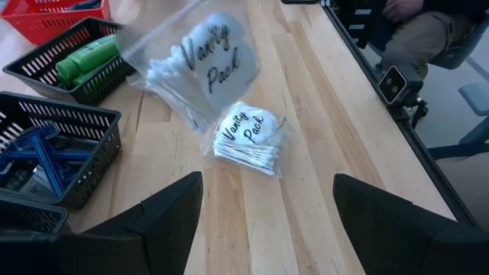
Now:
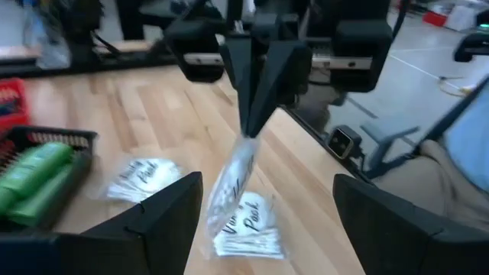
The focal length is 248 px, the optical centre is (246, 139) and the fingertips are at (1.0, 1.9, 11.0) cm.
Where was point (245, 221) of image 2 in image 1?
[245, 132]
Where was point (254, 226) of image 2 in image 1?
[252, 138]
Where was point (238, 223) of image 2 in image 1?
[238, 131]
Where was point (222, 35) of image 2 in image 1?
out of view
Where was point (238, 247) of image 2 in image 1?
[232, 152]
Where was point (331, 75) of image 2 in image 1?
out of view
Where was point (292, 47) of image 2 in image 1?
out of view
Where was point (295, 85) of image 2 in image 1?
out of view
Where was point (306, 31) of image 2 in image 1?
out of view
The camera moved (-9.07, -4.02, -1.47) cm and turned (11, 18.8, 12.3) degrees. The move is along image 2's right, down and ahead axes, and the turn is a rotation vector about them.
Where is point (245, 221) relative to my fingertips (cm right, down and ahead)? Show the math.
Match in image 1: (245, 132)
Lens distortion: small
Corrected for the turn = (245, 132) rotated by (-11, -18.8, -12.3) degrees = (164, 191)
Disparity in x = 164 - 245 = -81 px
Pixels from centre = 164 - 246 = -82 px
Depth = (focal length * move right - pixels from centre * move ahead) / disparity = (248 * (-9.07) - (-82) * (-1.47)) / (-81) = (-2249.36 - 120.54) / (-81) = -2369.9 / (-81) = 29.3 cm
Right of the camera = (x - centre x) * depth / focal length = (245 - 246) * 29.3 / 248 = -0.1 cm
Down from the camera = (y - centre y) * depth / focal length = (221 - 139) * 29.3 / 248 = 9.7 cm
Offset = (right, down, depth) - fingertips = (-0.1, 9.7, 29.3) - (1.0, 1.9, 11.0) = (-1.1, 7.8, 18.3) cm
Between the fingers? no
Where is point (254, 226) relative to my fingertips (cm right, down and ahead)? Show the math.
Match in image 1: (252, 138)
Lens distortion: small
Corrected for the turn = (252, 138) rotated by (-11, -18.8, -12.3) degrees = (173, 195)
Disparity in x = 173 - 254 = -81 px
Pixels from centre = 173 - 246 = -73 px
Depth = (focal length * move right - pixels from centre * move ahead) / disparity = (248 * (-9.07) - (-73) * (-1.47)) / (-81) = (-2249.36 - 107.31) / (-81) = -2356.67 / (-81) = 29.1 cm
Right of the camera = (x - centre x) * depth / focal length = (254 - 246) * 29.1 / 248 = 0.9 cm
Down from the camera = (y - centre y) * depth / focal length = (226 - 139) * 29.1 / 248 = 10.2 cm
Offset = (right, down, depth) - fingertips = (0.9, 10.2, 29.1) - (1.0, 1.9, 11.0) = (-0.1, 8.3, 18.1) cm
Between the fingers? no
